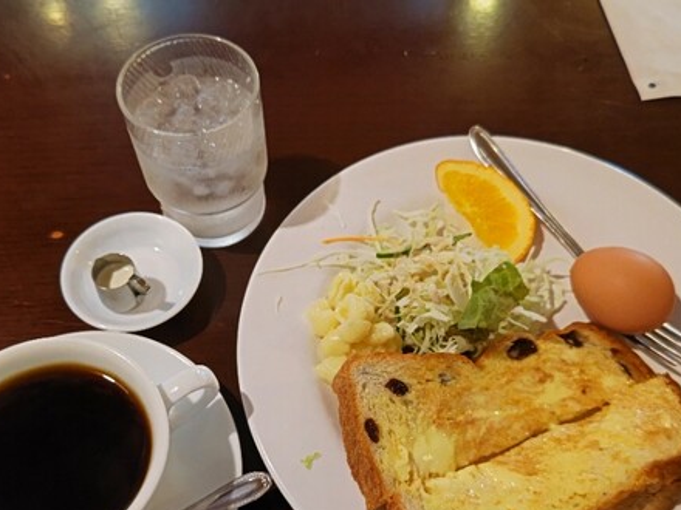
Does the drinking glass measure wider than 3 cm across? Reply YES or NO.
YES.
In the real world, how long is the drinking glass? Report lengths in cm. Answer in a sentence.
The longest visible dimension of the drinking glass is 11.1 cm.
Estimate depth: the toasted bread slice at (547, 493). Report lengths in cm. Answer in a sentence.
The distance between the lens and the toasted bread slice at (547, 493) is 45.3 cm.
